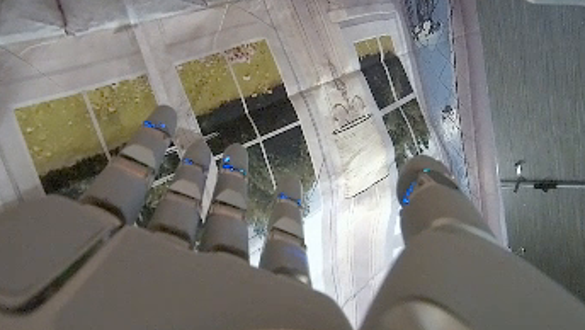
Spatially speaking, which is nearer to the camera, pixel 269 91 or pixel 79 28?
pixel 79 28

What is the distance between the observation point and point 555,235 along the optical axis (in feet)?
6.370

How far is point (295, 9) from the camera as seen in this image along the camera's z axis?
0.606 m

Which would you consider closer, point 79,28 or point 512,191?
point 79,28

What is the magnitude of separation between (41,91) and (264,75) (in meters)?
0.286

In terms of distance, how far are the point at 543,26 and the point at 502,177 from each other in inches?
26.22

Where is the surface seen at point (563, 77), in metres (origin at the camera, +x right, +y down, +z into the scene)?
(1.123, -0.340, 1.749)

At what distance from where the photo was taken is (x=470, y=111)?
3.279ft

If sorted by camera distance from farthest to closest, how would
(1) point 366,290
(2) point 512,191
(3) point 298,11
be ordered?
(2) point 512,191 → (1) point 366,290 → (3) point 298,11

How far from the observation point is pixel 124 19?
445 millimetres

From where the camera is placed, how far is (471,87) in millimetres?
991

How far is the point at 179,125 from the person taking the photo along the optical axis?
0.470 m

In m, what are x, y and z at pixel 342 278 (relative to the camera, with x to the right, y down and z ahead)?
(0.086, 0.188, 0.694)

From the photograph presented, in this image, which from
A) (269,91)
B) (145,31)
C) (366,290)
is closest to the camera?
(145,31)

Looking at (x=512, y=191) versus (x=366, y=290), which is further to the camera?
(x=512, y=191)

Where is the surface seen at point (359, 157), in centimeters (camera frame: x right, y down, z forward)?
(10.6, -1.2, 63.9)

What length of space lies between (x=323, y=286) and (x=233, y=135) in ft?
1.001

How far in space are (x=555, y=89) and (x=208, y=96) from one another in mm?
1787

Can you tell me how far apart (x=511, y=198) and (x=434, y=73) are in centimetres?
137.3

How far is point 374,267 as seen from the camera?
75.9 cm

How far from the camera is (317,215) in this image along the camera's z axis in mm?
592

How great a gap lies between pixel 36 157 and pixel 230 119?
9.23 inches

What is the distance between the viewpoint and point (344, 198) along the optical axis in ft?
2.064
